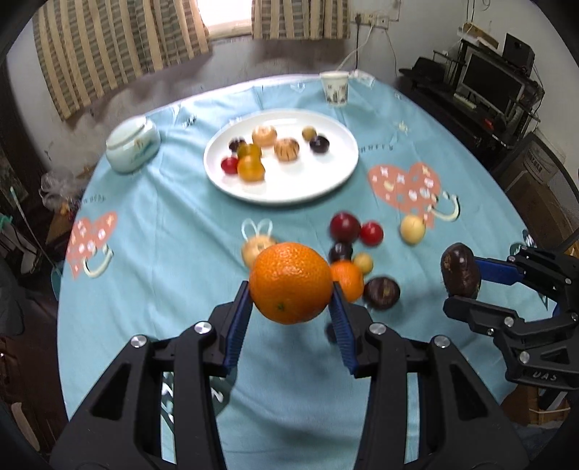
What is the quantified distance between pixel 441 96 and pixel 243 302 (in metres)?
1.264

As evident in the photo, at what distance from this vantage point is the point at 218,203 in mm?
319

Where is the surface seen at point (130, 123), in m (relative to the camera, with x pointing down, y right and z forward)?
(-0.229, -0.344, 0.350)

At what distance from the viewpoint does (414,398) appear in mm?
161

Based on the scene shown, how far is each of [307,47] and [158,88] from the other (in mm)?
777

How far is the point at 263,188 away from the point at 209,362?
0.935ft

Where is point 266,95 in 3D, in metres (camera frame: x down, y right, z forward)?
(-0.354, -0.060, 0.514)

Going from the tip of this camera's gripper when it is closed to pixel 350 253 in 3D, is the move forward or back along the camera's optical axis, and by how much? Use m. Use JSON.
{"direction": "forward", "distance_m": 0.123}

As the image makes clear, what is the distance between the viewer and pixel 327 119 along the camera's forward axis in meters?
0.389

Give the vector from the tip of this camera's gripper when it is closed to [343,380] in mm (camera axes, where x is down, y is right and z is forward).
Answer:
(122, 57, 56)

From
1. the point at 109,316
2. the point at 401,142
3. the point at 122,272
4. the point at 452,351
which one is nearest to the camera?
the point at 452,351

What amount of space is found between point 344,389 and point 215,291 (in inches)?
7.19

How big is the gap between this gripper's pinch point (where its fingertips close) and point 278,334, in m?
0.118

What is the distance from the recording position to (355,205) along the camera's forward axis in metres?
0.308

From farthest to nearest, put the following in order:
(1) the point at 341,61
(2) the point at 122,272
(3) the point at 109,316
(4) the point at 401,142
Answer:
(1) the point at 341,61 > (4) the point at 401,142 > (2) the point at 122,272 > (3) the point at 109,316

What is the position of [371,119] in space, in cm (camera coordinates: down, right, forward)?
(-24.9, 18.6, 43.9)

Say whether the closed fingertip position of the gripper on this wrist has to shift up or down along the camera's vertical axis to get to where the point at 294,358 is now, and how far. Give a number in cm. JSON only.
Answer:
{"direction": "down", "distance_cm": 10.0}

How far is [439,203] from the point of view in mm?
310

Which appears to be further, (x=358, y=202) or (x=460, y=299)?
(x=358, y=202)

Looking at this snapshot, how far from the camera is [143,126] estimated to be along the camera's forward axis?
0.357 metres

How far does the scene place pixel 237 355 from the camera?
7.7cm

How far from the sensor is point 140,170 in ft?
1.248

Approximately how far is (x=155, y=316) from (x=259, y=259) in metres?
0.212

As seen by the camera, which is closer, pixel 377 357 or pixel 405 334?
pixel 377 357

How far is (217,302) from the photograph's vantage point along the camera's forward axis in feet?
0.783

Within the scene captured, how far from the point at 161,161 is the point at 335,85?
1.377 ft

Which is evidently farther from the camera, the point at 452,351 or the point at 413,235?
the point at 413,235
